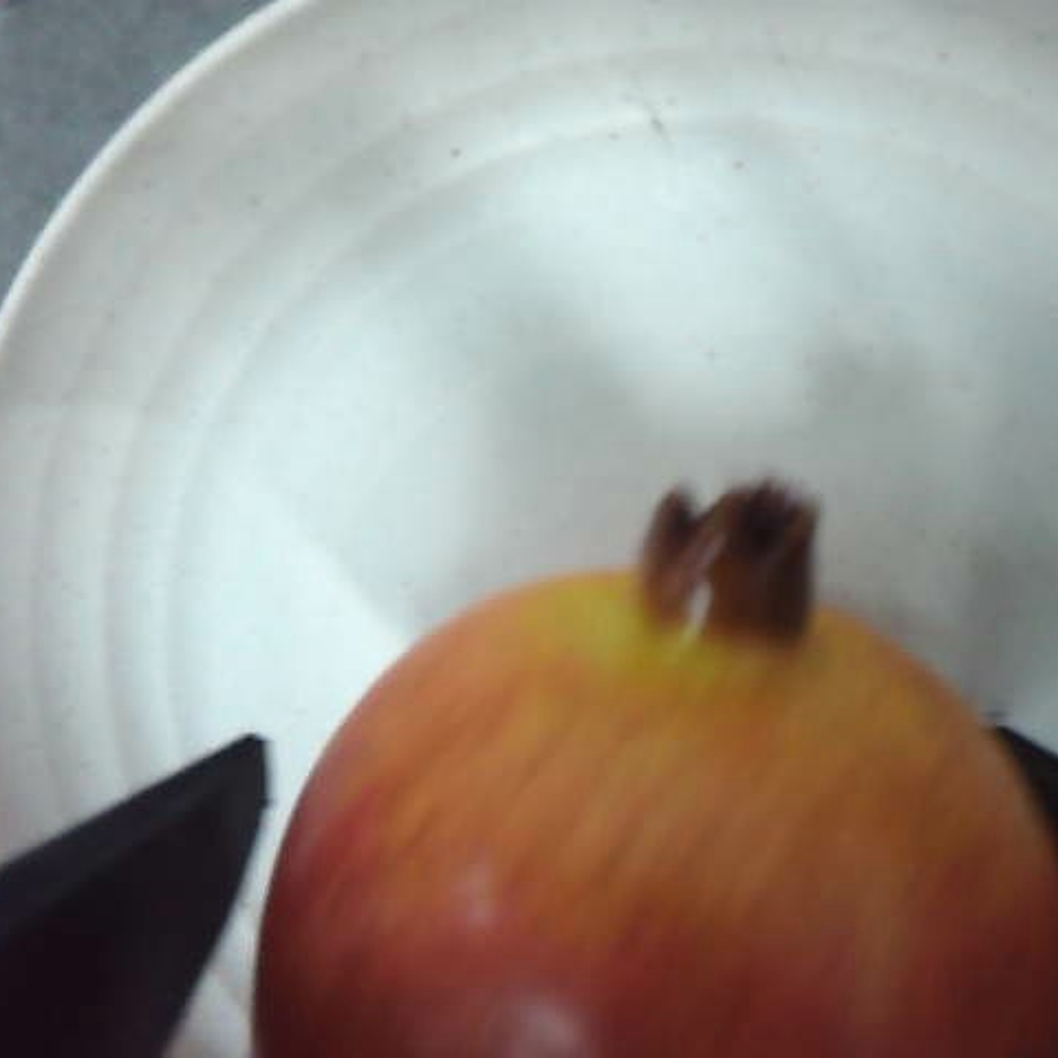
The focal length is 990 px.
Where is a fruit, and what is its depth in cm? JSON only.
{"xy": [660, 810], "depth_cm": 8.3}
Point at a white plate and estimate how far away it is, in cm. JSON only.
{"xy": [366, 347], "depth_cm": 13.4}
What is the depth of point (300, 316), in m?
0.13
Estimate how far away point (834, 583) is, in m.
0.13
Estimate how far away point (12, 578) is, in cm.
13.8
